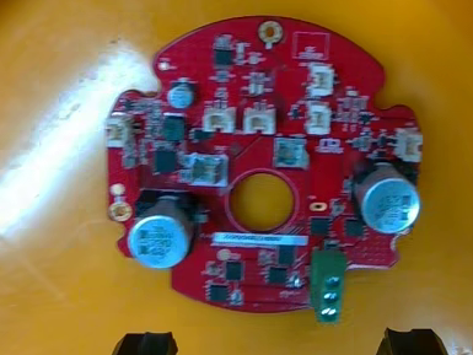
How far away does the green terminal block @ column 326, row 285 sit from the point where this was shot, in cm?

13.6 cm

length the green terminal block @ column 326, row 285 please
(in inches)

0.9 in

